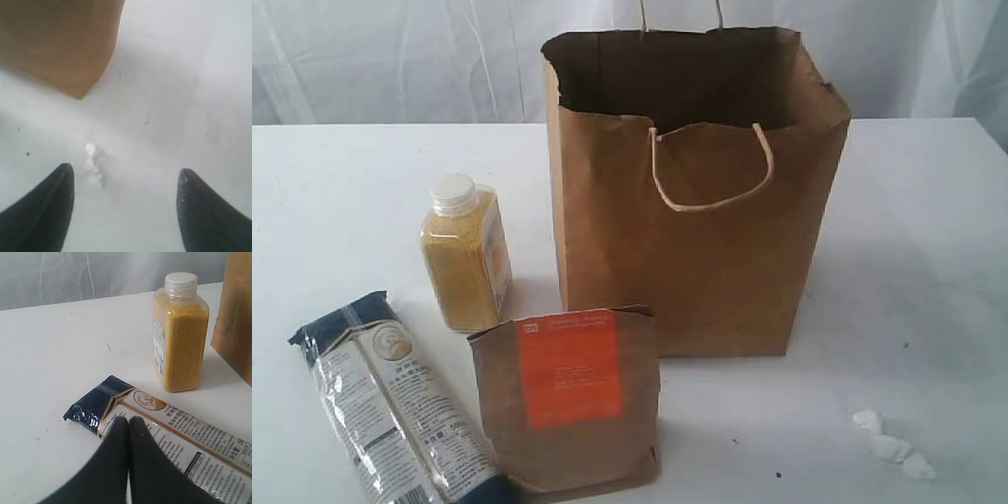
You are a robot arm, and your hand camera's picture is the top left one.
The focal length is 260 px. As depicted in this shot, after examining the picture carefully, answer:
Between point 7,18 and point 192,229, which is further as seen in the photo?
point 7,18

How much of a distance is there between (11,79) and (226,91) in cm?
38.7

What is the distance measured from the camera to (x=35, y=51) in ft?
1.038

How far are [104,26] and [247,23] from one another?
0.424 meters

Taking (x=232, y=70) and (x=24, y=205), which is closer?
(x=24, y=205)

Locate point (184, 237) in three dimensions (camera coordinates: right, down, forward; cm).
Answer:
(2.4, 4.5, 11.0)

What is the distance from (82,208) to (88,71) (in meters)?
0.199

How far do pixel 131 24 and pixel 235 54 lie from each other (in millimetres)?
222

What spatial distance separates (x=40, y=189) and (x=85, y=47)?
0.780 ft

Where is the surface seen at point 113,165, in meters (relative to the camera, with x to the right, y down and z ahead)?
(-0.020, 0.063, 0.421)

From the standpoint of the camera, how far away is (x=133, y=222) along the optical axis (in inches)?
15.80

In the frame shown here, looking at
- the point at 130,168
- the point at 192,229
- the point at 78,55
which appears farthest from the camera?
the point at 130,168

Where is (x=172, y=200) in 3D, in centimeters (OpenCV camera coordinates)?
(7.3, 11.6, 42.3)

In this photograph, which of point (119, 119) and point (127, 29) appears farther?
point (127, 29)

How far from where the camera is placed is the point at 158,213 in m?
0.412

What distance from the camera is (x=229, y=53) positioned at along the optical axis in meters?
0.540

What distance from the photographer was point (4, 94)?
42.4 cm

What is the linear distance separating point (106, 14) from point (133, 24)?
25.9 cm

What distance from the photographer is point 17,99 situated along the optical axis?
16.73 inches

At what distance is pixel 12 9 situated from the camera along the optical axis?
0.250m

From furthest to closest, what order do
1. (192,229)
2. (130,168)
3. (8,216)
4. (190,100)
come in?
(190,100), (130,168), (192,229), (8,216)

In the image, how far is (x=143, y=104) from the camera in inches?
18.34

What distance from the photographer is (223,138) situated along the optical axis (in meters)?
0.474
